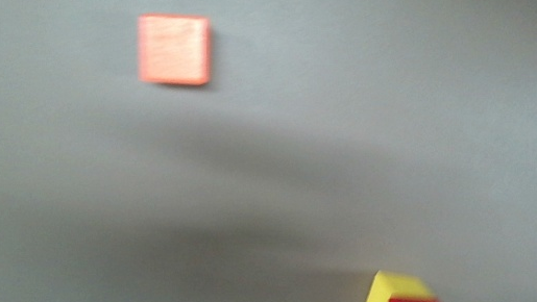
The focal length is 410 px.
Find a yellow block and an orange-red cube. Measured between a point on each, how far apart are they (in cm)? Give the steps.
Yellow block: at (390, 285), depth ≈ 40.9 cm
Orange-red cube: at (174, 42), depth ≈ 31.3 cm
Difference in the image plane ≈ 29.0 cm
Depth difference = 40.9 - 31.3 = 9.6 cm
Straight-line distance = √(difference in the image plane² + depth difference²) = √(29.0² + 9.6²) = 30.5 cm
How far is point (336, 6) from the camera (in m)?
0.354
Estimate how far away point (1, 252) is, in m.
0.405
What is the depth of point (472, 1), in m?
0.358
